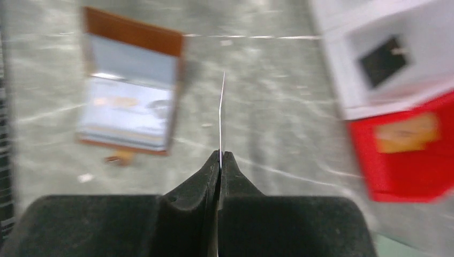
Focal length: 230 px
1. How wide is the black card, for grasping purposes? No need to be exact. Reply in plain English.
I'd estimate 5 centimeters.
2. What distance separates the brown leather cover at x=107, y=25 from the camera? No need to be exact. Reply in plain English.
Estimated at 22 centimeters.
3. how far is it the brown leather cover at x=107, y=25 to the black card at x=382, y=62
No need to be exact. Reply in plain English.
Looks like 37 centimeters.
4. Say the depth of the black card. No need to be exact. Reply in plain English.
The black card sits about 35 centimeters away.
